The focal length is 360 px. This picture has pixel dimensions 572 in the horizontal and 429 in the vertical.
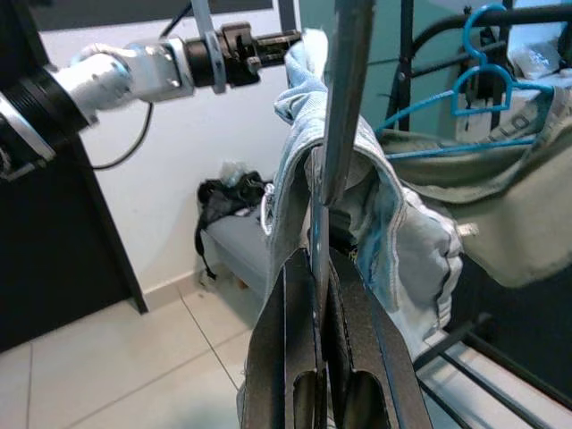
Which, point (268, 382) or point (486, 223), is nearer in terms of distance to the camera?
point (268, 382)

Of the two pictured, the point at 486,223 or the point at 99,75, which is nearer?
the point at 99,75

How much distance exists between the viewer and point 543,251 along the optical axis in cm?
50.4

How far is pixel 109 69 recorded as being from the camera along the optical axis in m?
0.33

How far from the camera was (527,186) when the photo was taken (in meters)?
0.49

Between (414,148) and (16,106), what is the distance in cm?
48.4

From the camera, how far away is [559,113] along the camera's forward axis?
45.8cm

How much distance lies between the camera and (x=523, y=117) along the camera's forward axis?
1.605 ft

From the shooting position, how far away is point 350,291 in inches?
3.04

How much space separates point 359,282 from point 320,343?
0.058 feet

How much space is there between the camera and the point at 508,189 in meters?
0.50

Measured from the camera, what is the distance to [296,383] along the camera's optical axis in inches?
2.45

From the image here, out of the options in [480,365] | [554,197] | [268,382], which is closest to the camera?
[268,382]

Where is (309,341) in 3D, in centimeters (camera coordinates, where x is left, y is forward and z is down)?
(-0.4, 6.7, 2.5)

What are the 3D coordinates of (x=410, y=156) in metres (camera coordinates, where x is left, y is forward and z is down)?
(-0.187, 0.535, -0.076)

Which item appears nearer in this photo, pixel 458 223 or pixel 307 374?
pixel 307 374

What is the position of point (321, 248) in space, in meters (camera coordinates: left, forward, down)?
(-0.008, 0.084, 0.009)

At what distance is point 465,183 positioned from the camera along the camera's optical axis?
20.68 inches

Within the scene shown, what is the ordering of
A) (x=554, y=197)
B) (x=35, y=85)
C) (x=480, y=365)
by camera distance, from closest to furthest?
(x=35, y=85) < (x=554, y=197) < (x=480, y=365)

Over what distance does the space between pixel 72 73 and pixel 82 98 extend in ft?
0.08

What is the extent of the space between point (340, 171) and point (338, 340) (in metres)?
0.03

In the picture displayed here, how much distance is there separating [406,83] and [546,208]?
11.39 inches

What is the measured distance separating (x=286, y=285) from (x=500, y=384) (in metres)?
1.09
